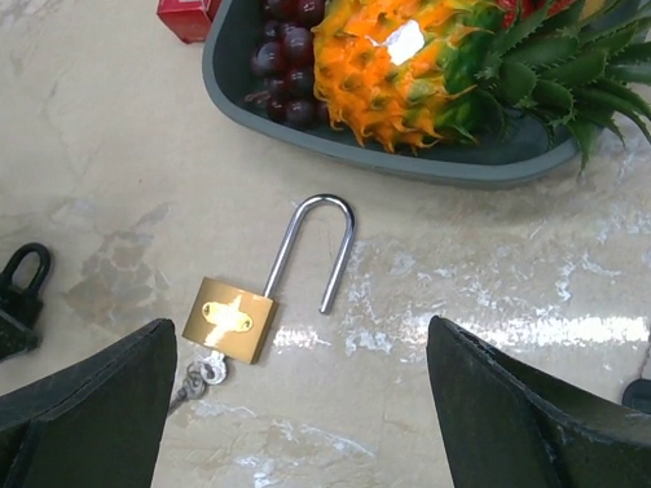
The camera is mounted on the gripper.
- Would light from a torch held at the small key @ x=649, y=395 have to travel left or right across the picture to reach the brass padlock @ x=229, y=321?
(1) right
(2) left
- 2
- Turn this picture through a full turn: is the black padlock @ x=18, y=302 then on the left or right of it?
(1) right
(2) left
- 2
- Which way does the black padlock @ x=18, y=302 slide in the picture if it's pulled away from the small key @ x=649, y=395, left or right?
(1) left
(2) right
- 1
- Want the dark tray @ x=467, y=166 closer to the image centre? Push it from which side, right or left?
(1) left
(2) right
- 2
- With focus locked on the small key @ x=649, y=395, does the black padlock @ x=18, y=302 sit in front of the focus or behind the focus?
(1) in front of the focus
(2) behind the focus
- 2
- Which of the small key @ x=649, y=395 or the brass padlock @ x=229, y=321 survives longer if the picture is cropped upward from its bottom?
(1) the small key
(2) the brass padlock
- 2
